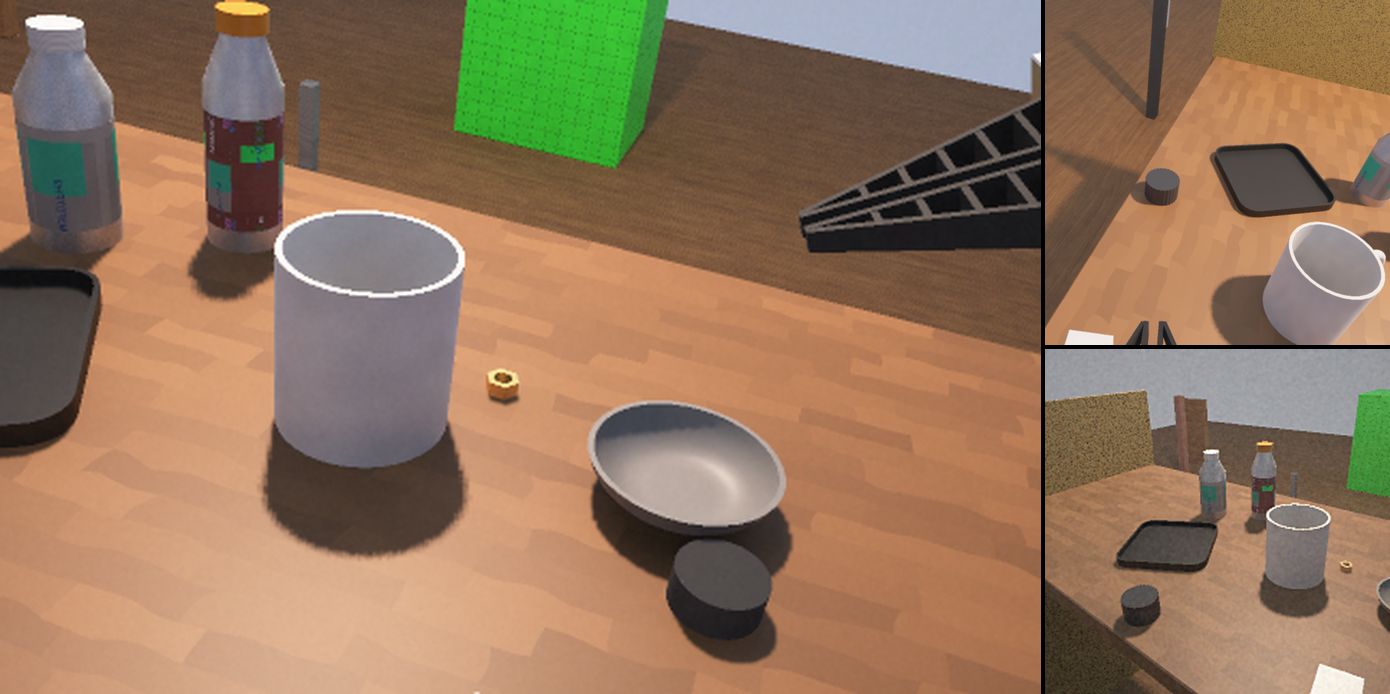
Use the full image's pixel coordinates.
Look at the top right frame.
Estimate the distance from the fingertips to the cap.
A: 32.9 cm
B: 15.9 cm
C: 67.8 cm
A
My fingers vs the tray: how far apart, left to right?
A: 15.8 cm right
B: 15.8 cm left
A
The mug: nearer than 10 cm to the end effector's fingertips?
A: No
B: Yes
A
